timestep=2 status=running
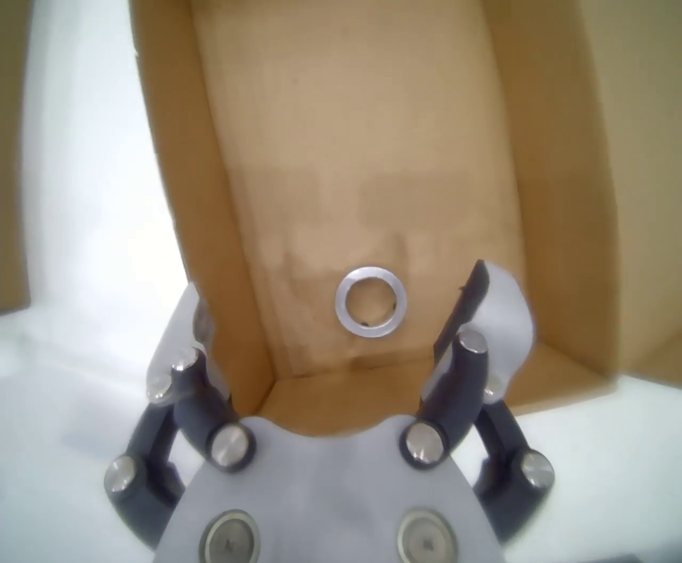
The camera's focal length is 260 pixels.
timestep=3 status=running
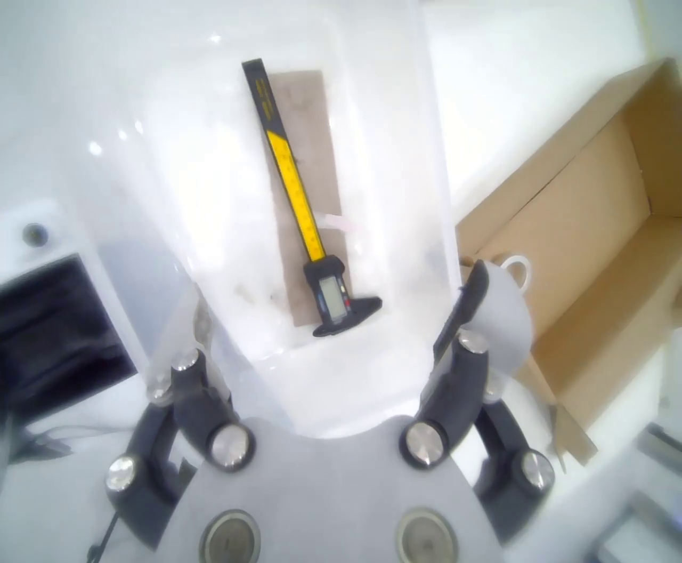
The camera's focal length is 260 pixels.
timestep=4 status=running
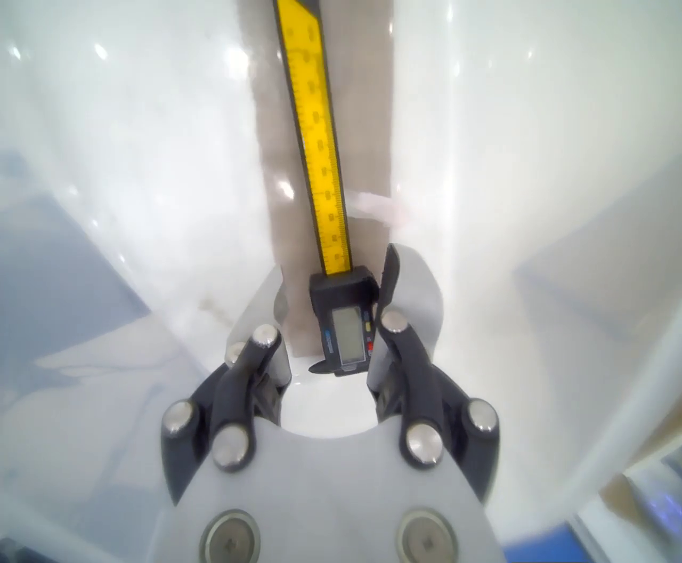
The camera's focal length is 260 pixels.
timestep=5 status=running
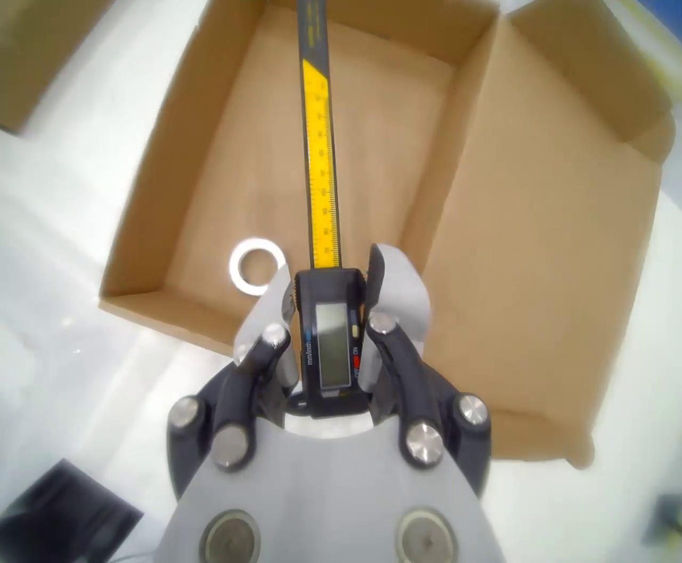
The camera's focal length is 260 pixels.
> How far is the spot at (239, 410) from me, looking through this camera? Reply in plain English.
Maybe 6.6cm.
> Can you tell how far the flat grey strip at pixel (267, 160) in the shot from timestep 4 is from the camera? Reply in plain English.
11.3cm, roughly.
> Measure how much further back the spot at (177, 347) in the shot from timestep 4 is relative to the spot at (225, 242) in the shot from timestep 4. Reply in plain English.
Around 2.8cm deeper.
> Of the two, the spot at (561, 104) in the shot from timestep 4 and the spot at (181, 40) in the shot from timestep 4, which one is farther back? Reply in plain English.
It would be the spot at (561, 104) in the shot from timestep 4.
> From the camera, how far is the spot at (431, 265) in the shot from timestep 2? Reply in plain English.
It's 18.5cm away.
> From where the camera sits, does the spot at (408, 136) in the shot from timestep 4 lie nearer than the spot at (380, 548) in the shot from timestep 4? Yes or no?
No
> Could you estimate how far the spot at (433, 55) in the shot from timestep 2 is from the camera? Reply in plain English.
16.5cm or so.
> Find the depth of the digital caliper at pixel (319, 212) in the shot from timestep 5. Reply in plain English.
Estimated at 12.2cm.
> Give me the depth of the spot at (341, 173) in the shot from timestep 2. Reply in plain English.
It's roughly 18.0cm from the lens.
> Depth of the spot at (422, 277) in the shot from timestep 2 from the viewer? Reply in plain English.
That's 18.7cm.
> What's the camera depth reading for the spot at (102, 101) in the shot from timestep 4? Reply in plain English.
It's about 9.6cm away.
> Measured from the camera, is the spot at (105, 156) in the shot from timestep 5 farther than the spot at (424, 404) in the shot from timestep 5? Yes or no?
Yes
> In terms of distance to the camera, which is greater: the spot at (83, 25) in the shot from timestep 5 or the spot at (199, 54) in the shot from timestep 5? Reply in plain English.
The spot at (83, 25) in the shot from timestep 5, I'd say.
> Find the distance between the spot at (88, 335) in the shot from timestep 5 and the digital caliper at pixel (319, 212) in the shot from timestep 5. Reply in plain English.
approx 27.1cm
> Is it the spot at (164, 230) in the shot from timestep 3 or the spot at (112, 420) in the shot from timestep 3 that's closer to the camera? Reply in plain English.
I'd say the spot at (164, 230) in the shot from timestep 3.
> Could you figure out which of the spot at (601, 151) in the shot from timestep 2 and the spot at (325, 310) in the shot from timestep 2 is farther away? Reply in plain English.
The farther one is the spot at (325, 310) in the shot from timestep 2.
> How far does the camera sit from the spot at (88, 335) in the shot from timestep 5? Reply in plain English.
The depth is 23.8cm.
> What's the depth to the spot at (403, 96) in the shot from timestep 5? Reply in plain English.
24.1cm or so.
